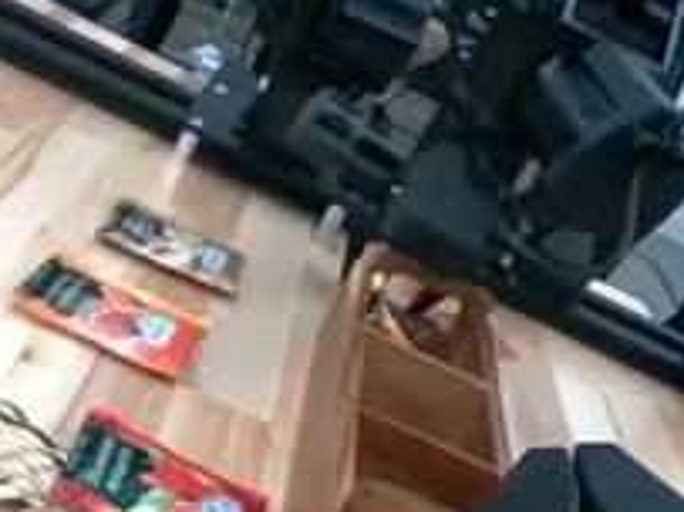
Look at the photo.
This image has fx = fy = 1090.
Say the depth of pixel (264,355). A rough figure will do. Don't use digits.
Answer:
fifty-four centimetres
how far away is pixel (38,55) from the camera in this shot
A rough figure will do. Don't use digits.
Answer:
seventy-four centimetres
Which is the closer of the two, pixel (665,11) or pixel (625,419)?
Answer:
pixel (665,11)
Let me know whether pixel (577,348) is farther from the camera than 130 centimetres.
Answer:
nope
